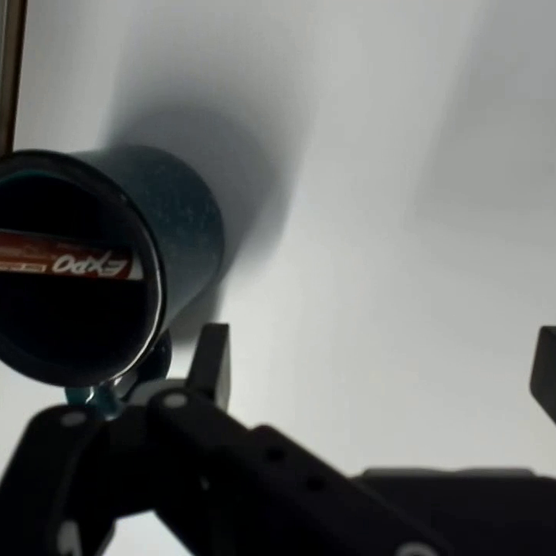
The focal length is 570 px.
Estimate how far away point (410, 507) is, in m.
0.087
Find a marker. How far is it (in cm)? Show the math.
Position in the image: (62, 252)
Edges: (35, 273), (40, 234)
Size in pixels = sqrt((40 - 35)^2 + (273 - 234)^2) = 39 px
True size: about 1.7 cm
Distance = focal length * true size / size in pixels = 570 * 1.7 / 39 = 24.8 cm
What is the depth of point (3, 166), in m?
0.228
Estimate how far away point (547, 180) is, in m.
0.266
